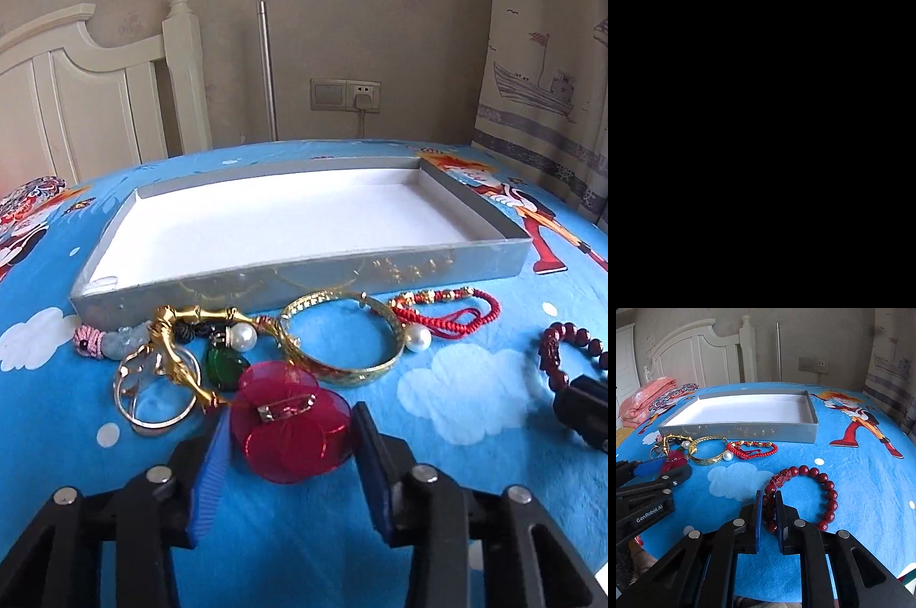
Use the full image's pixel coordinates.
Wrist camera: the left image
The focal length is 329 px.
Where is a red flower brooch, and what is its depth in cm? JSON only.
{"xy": [294, 434], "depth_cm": 10.4}
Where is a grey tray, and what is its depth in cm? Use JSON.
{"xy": [480, 261], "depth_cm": 17.7}
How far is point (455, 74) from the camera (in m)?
0.565
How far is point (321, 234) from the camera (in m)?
0.228
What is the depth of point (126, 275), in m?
0.204
